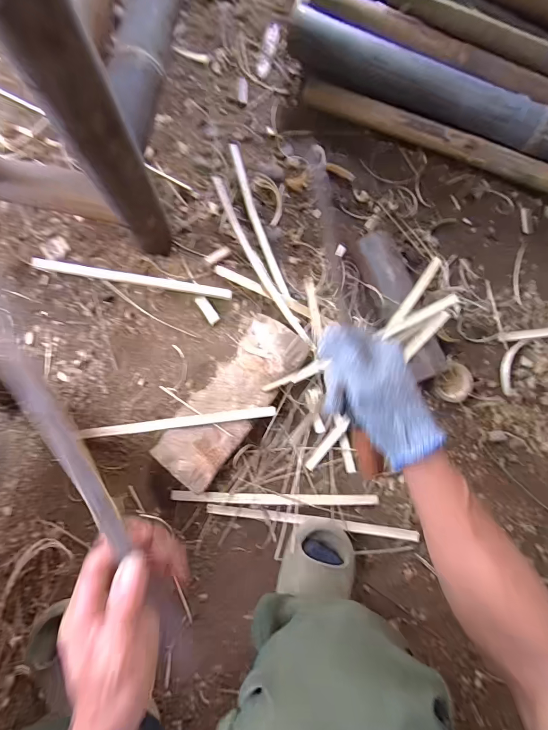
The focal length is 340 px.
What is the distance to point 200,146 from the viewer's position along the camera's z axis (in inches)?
25.63

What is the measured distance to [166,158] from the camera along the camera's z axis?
64.0 cm

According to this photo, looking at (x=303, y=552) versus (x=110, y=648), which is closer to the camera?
(x=110, y=648)

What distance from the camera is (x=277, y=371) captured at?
563 millimetres

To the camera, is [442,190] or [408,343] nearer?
[408,343]

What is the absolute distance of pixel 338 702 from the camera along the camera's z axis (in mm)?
177

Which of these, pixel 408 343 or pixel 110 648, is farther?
pixel 408 343

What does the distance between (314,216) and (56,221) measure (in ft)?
1.559

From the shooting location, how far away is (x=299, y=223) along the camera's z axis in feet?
2.157

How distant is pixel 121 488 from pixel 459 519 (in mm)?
474

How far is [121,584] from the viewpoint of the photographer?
239 mm

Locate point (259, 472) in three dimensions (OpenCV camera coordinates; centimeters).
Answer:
(-2.5, 17.8, 56.6)

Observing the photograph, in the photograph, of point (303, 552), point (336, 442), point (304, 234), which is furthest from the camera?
point (304, 234)

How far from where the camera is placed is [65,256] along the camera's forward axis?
60.7 cm

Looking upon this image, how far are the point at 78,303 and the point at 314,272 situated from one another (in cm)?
42.0

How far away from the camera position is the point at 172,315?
601 millimetres

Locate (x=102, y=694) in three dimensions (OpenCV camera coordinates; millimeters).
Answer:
(-112, 215, 223)

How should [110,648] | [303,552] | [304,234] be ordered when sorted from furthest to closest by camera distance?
1. [304,234]
2. [303,552]
3. [110,648]

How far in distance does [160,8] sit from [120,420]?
585 millimetres

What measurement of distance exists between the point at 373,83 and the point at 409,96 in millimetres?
73

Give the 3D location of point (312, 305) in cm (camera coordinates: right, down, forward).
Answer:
(6.9, -10.5, 60.8)

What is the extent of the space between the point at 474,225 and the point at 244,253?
0.469 metres

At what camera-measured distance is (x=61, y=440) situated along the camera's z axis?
0.760 feet
